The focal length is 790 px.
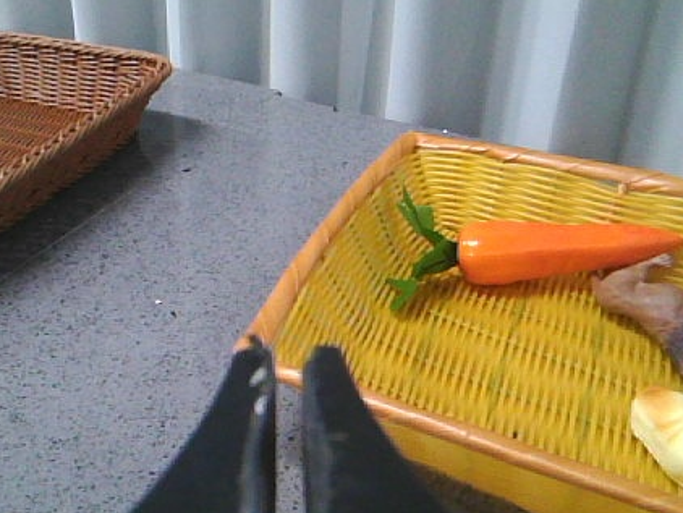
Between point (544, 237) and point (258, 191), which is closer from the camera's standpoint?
point (544, 237)

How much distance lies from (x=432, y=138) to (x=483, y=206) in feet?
0.205

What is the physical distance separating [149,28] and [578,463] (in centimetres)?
74.2

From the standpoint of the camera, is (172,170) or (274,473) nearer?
(274,473)

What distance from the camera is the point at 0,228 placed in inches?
20.79

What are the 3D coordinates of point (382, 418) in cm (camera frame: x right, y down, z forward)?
(1.7, 6.8, 34.6)

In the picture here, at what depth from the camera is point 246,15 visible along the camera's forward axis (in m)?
0.829

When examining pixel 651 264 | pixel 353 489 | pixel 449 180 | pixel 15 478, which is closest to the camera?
pixel 353 489

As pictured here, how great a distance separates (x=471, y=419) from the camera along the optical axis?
42.2 cm

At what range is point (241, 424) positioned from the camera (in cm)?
8.9

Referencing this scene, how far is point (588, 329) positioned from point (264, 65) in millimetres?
491

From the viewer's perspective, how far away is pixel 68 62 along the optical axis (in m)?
0.707

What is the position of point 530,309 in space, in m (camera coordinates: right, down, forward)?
(0.116, 0.032, 0.507)

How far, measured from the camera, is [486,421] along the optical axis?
0.422 m

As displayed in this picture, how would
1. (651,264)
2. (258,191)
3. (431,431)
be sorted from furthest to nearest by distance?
(258,191), (651,264), (431,431)

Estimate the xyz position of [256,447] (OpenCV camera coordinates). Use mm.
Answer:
(-9, 20, 86)

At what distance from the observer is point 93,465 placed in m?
0.390

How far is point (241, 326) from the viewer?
0.488m

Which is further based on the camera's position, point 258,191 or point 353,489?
point 258,191

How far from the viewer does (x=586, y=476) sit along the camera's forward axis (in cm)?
31.7

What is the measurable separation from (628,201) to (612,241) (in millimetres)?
41

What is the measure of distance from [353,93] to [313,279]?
1.383 feet

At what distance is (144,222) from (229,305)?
12.0cm
